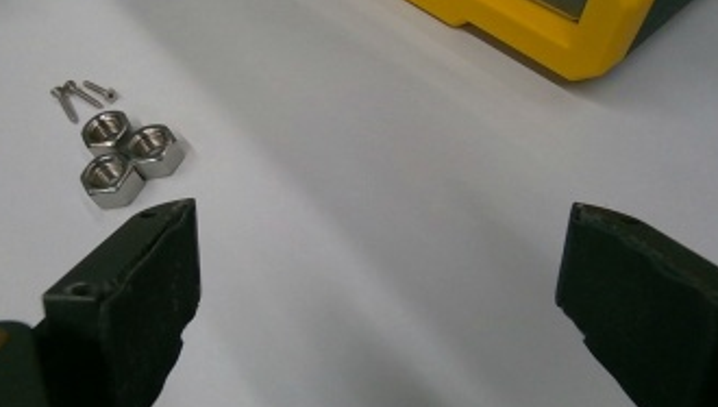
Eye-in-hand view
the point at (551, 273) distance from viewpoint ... 7 in
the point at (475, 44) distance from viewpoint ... 9 in
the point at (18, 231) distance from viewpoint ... 8 in
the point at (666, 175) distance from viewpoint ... 8 in
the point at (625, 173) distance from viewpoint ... 8 in
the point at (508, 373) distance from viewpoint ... 6 in
